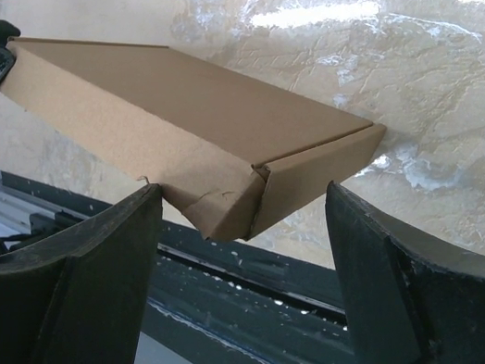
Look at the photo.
Is the box located at [241, 151] less than 5 centimetres away from the gripper tips or not? Write 1 for yes and 0 for no.
1
